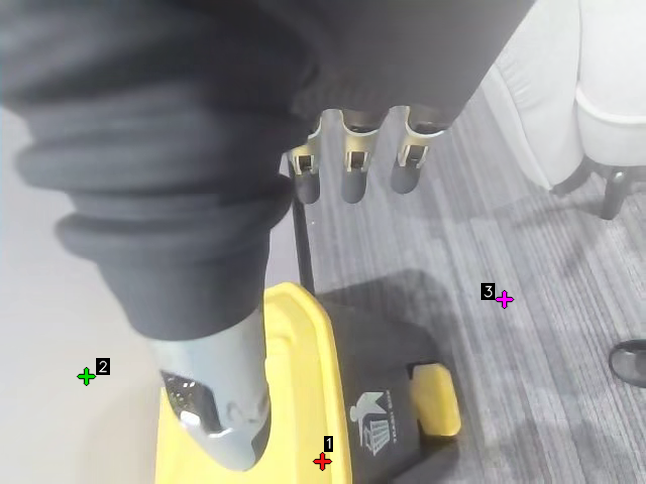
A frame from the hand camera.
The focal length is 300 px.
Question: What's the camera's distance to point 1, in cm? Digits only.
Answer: 26.6

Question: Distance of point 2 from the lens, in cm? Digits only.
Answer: 41.0

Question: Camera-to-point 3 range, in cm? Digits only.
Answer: 56.4

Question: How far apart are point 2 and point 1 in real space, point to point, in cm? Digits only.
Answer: 34.6

